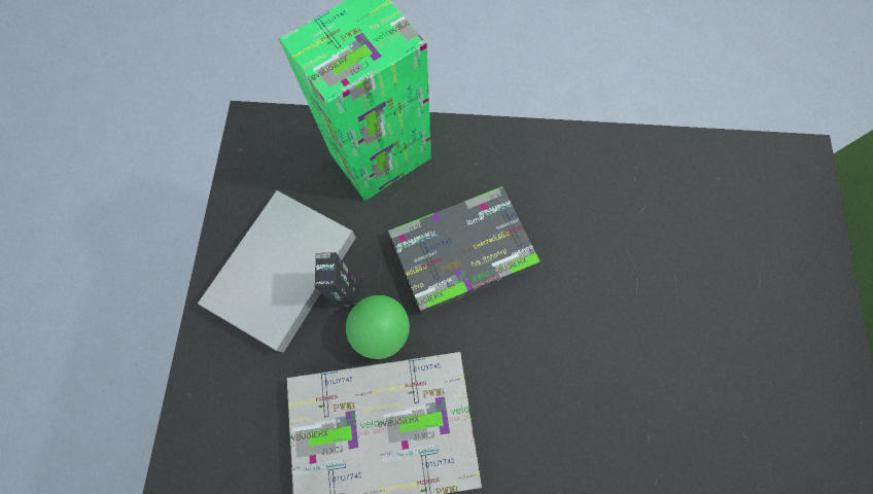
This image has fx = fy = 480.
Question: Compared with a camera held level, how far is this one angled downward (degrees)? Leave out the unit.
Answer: 73

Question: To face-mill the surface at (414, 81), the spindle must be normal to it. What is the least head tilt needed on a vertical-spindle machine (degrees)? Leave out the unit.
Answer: 90

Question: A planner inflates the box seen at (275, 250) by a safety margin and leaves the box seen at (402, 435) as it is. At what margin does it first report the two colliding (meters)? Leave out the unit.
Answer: 0.031

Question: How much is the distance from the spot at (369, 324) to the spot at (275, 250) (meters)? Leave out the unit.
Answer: 0.150

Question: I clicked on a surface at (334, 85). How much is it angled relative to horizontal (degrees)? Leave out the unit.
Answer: 0

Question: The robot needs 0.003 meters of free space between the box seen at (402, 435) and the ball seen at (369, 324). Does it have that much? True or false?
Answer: true

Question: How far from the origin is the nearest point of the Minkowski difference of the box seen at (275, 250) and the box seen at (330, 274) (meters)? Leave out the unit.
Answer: 0.008

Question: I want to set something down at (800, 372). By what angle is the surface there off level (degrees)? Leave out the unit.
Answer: 0

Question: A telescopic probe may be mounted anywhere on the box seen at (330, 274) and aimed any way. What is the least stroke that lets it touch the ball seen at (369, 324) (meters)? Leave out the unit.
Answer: 0.009

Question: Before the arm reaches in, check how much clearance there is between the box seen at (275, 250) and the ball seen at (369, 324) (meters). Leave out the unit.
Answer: 0.050

